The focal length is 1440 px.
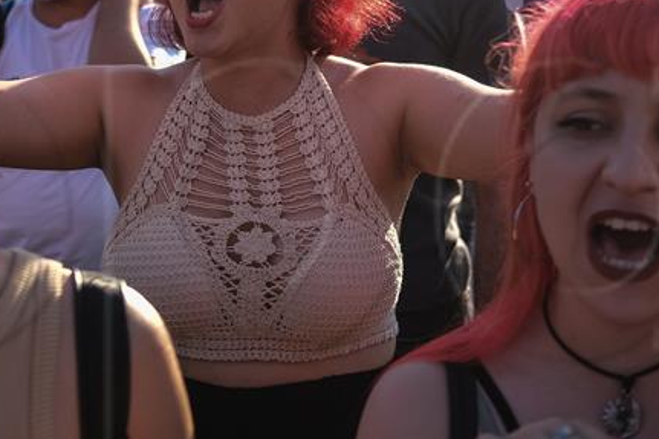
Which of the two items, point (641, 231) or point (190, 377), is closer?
point (641, 231)

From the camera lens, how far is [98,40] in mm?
4139

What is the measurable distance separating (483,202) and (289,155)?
1223 millimetres

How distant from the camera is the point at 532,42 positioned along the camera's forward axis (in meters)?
1.98

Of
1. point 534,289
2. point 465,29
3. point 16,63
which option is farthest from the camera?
point 16,63

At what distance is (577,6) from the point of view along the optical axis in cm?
192

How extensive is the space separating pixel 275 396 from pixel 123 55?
1.80 m

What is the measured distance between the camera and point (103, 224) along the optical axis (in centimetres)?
392

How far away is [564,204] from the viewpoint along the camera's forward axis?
1.85 m

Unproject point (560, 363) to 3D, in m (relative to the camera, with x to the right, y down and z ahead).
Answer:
(0.30, 0.19, 1.91)

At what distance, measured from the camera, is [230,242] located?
247 cm

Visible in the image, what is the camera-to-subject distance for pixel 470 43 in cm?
356

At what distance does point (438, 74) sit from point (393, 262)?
0.36m

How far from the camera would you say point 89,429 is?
5.29ft

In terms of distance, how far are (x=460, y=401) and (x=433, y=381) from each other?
0.14 ft

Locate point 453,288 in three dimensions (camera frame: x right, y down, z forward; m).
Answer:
(0.28, 0.16, 3.30)

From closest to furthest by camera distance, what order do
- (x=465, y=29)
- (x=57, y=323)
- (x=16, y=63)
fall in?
(x=57, y=323)
(x=465, y=29)
(x=16, y=63)

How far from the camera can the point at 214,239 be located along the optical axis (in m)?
2.47

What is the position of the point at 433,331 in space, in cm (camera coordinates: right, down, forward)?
(23, 25, 324)

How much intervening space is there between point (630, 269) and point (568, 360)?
16 centimetres

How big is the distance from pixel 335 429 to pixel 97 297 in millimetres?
952

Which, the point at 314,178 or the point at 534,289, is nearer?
the point at 534,289

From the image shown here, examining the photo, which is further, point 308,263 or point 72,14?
point 72,14
